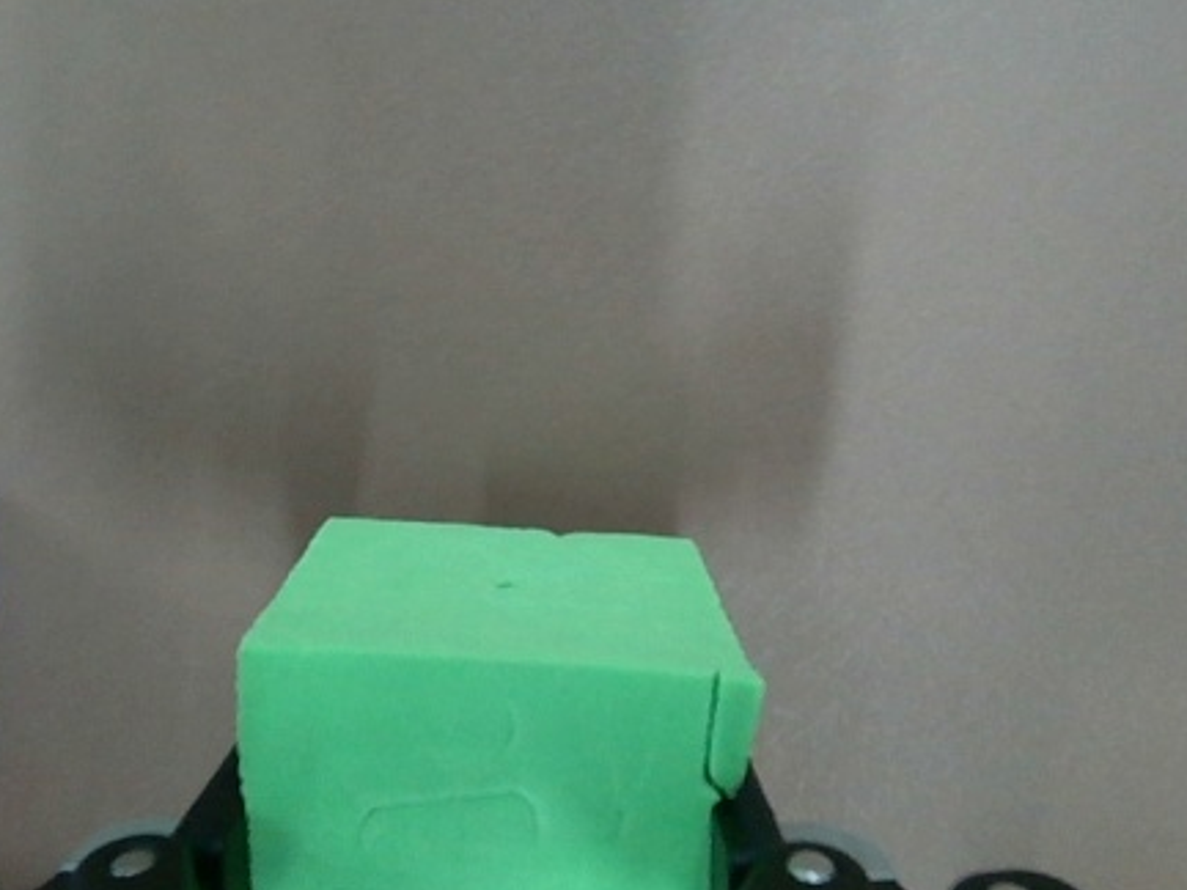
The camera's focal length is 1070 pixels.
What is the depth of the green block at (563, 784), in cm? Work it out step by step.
Real span ≈ 5.9 cm
Edges: (245, 784), (737, 784)
Apparent span = 737 − 245 = 492 px
Distance = focal length × real span ÷ apparent span = 1070 × 5.9 ÷ 492 = 12.8 cm
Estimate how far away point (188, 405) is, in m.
0.196
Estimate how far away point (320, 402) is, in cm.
19.5
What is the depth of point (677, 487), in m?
0.194
